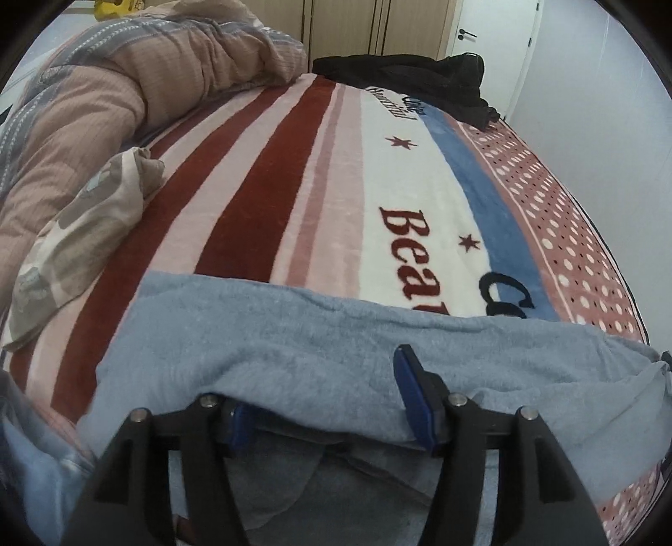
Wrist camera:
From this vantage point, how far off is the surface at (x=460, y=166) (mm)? I'd estimate 347 millimetres.
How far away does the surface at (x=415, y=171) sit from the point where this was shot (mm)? It's roughly 320 millimetres from the lens.
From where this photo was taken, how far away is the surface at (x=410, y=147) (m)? The depth is 0.367 metres.
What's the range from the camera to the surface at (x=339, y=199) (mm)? The depth is 270 millimetres.
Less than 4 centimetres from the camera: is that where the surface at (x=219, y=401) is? Nope.
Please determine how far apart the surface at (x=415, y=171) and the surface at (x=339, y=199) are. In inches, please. Around 5.2 inches, point to point.
